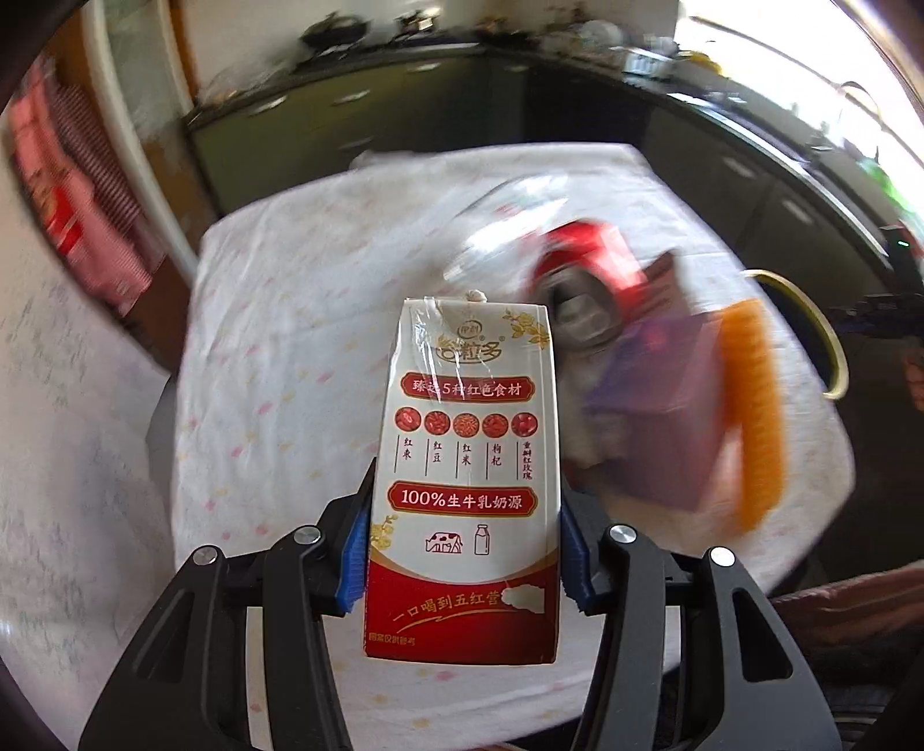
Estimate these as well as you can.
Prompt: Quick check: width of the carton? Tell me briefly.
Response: Just about 5.1 cm.

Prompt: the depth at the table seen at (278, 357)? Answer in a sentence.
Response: It's roughly 24.7 cm from the lens.

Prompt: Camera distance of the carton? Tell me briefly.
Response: Around 9.3 cm.

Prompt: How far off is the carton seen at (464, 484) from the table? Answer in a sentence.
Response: My estimate is 21.3 cm.

